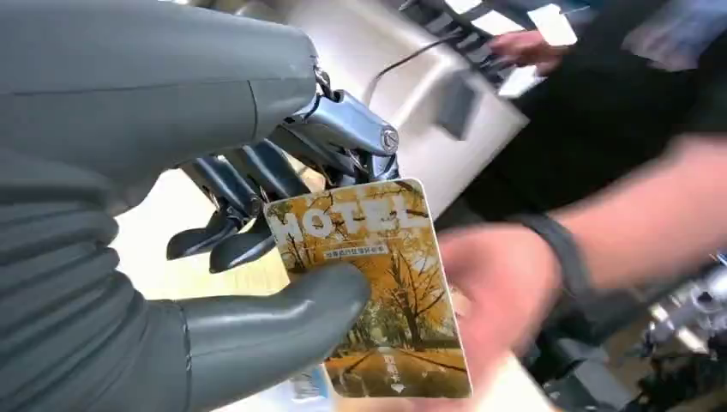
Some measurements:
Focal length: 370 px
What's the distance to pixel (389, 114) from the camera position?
It's about 484 mm away.
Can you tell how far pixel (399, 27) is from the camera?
Looks like 494 mm.
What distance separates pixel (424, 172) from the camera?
Approximately 533 mm.
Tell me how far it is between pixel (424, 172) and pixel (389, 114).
It's about 101 mm.
